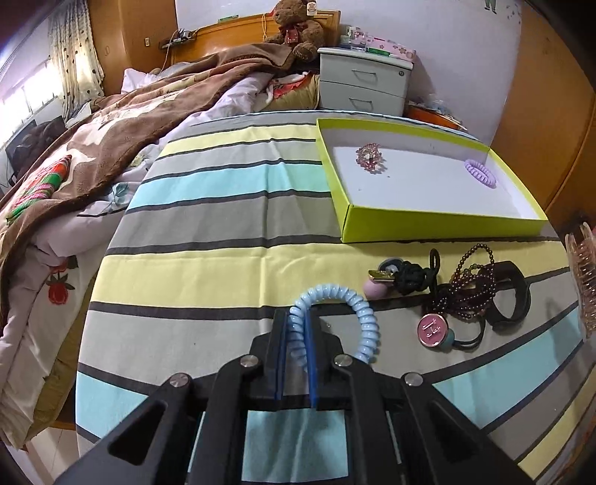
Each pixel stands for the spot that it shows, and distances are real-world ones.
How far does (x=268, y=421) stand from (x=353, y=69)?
3.561ft

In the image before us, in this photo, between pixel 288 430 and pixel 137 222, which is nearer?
pixel 288 430

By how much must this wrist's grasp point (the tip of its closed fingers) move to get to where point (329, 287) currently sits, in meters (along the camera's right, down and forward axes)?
(0.020, -0.017, 0.002)

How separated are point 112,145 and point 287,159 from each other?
50.7cm

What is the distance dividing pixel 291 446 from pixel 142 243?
0.599ft

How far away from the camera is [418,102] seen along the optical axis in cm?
93.7

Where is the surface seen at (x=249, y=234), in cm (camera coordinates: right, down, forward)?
(-3.3, -1.6, 16.5)

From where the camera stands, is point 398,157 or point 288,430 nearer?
point 288,430

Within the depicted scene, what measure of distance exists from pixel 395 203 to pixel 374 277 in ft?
0.29

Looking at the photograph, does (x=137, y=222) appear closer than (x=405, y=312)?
No

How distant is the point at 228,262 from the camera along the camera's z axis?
0.15 metres

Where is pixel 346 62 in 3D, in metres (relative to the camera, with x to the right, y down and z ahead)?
(0.216, -0.807, 0.681)

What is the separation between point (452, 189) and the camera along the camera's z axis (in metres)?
0.20

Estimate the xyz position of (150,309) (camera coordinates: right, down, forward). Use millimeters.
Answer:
(-98, 35, 130)

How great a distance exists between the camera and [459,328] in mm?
119

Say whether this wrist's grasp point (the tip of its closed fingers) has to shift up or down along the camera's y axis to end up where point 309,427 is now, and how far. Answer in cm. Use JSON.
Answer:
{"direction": "down", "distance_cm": 5.3}

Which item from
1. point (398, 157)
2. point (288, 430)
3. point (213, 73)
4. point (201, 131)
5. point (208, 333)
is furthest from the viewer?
point (213, 73)

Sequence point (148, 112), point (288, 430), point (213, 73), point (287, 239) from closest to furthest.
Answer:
1. point (288, 430)
2. point (287, 239)
3. point (148, 112)
4. point (213, 73)

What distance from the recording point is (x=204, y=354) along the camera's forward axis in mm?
116

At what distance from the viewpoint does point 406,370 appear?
109mm

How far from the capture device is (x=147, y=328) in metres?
0.12

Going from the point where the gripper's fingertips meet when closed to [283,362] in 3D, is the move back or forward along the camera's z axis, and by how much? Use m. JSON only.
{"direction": "back", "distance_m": 0.045}

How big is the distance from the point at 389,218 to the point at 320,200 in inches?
2.56

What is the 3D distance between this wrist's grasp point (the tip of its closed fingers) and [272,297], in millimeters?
17

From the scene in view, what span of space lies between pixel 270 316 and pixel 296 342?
22mm

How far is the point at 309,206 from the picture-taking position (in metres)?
0.18

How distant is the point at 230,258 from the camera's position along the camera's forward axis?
15.3 centimetres
